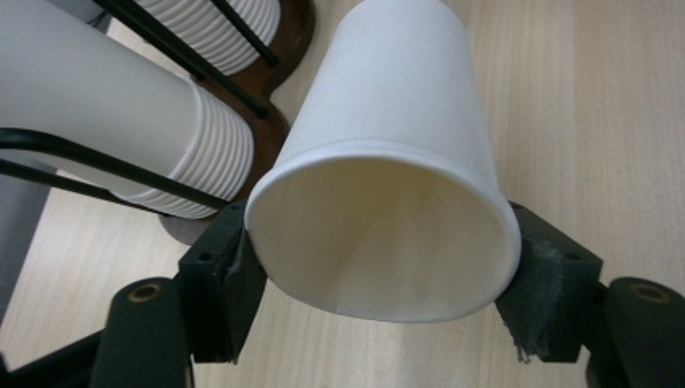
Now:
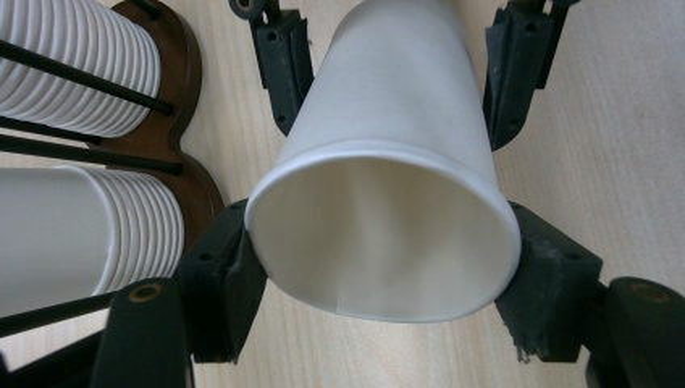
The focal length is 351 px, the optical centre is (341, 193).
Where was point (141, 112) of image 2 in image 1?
[252, 55]
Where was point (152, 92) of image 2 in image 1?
[266, 40]
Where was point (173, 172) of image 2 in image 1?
[259, 114]
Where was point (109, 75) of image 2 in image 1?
[239, 9]
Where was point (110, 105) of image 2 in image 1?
[230, 39]
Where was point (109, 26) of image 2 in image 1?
out of view
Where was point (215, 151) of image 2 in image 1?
[301, 107]
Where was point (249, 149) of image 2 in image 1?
hidden
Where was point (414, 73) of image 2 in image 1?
moved
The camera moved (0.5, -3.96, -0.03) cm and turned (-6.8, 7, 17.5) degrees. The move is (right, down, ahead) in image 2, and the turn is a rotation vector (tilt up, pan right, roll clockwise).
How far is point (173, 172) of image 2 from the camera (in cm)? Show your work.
Match in image 1: (259, 114)
Lens distortion: small
With the camera's turn undone = (259, 114) rotated by (6.8, -7, -17.5) degrees = (181, 103)
Parallax in y = 103 - 172 = -69 px
Pixels from centre = 103 - 193 = -90 px
Depth = (focal length * move down - pixels from centre * move ahead) / parallax = (351 * (-3.96) - (-90) * (-0.03)) / (-69) = (-1389.96 - 2.7) / (-69) = -1392.66 / (-69) = 20.2 cm
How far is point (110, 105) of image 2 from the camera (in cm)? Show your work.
Match in image 1: (230, 39)
Lens distortion: small
With the camera's turn undone = (230, 39) rotated by (6.8, -7, -17.5) degrees = (119, 30)
Parallax in y = 30 - 105 = -75 px
Pixels from centre = 30 - 193 = -163 px
Depth = (focal length * move down - pixels from centre * move ahead) / parallax = (351 * (-3.96) - (-163) * (-0.03)) / (-75) = (-1389.96 - 4.89) / (-75) = -1394.85 / (-75) = 18.6 cm
